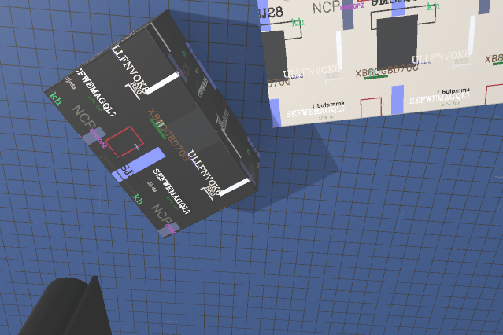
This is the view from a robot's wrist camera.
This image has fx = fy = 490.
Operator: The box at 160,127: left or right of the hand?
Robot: Going by the photo, left.
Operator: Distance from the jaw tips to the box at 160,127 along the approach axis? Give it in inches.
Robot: Roughly 7.9 inches.
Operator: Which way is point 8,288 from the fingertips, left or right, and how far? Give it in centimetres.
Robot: 24.6 centimetres left, approximately.
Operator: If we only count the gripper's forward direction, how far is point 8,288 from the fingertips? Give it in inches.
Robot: Approx. 10.5 inches.
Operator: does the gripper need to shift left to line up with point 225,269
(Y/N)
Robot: Y
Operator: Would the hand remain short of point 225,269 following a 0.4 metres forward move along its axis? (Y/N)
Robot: N
